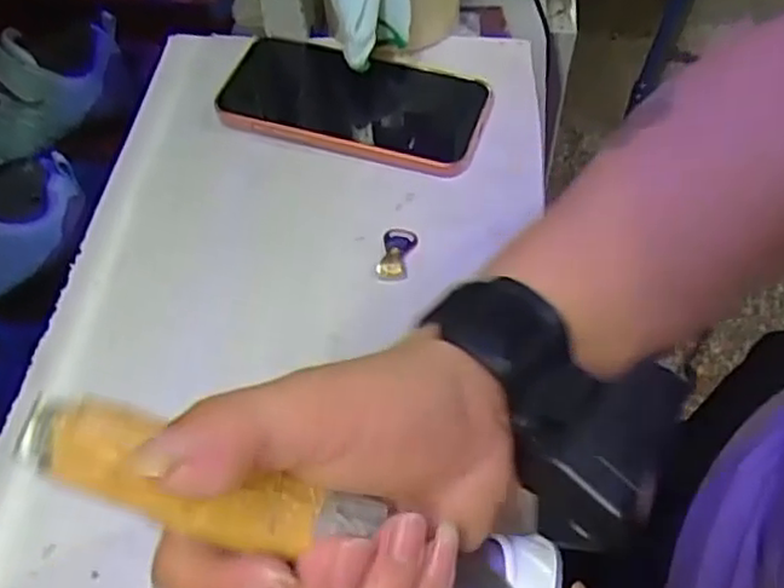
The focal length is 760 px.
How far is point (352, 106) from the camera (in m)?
0.47
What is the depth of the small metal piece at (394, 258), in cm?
41.6
